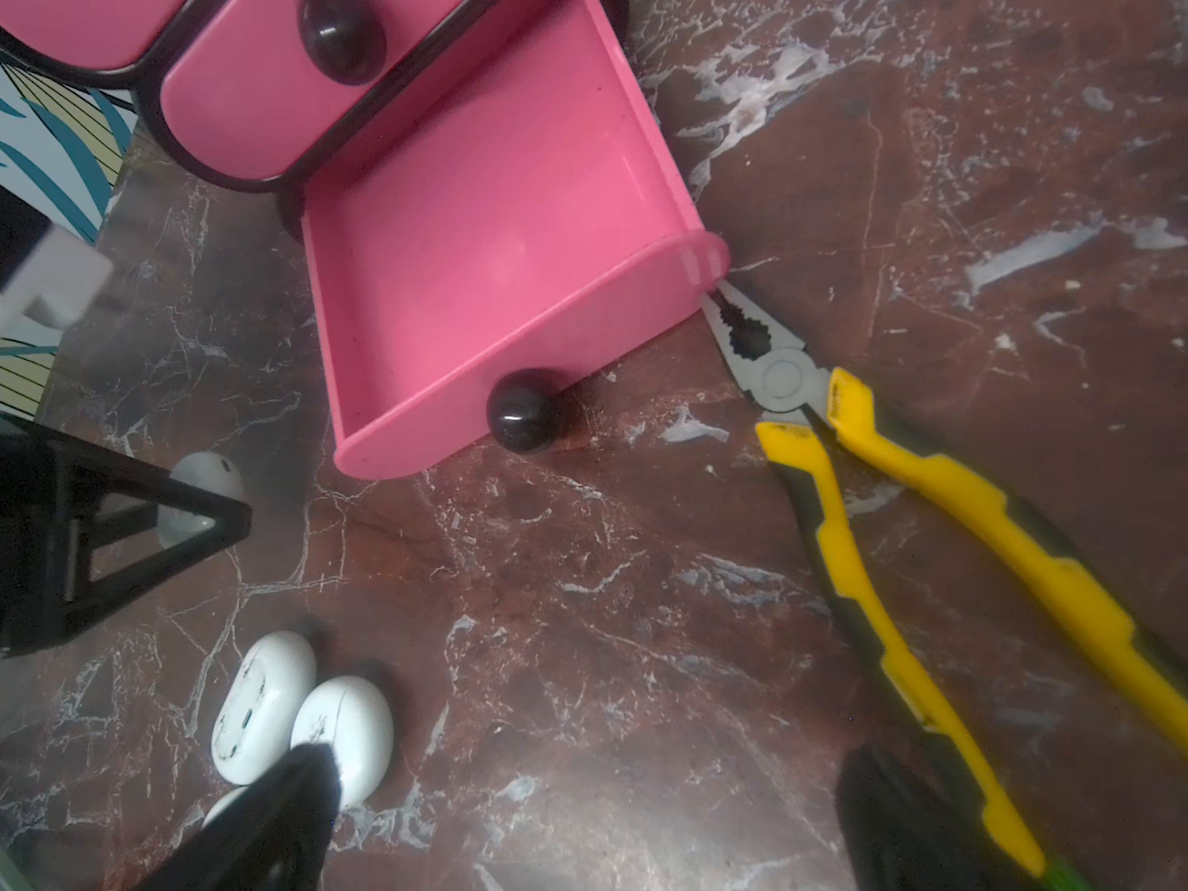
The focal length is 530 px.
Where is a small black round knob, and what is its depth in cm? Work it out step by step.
Location: (340, 34)
Endpoints: (303, 42), (385, 42)
Size in pixels = 385 - 303 = 82 px
Real size ≈ 2.9 cm
Depth = focal length · real size / size in pixels = 530 · 2.9 / 82 = 18.7 cm
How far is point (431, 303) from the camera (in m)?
0.267
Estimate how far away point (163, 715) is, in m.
0.314
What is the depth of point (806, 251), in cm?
19.6
